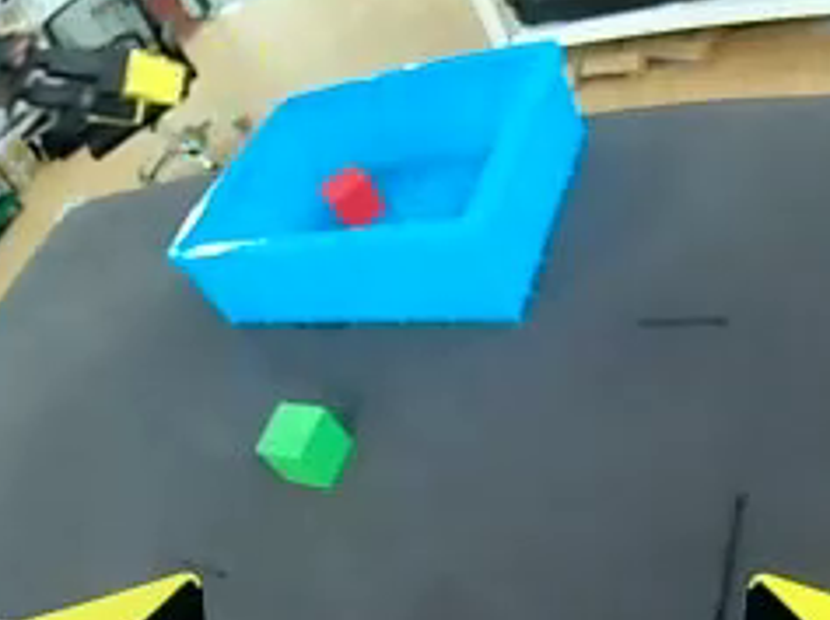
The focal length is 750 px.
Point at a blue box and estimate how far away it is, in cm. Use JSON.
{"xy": [337, 285], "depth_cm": 40.1}
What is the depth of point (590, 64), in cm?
188.4
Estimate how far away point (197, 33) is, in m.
3.860
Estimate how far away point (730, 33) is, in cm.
180.4
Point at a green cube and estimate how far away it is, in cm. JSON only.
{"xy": [306, 436], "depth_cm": 35.0}
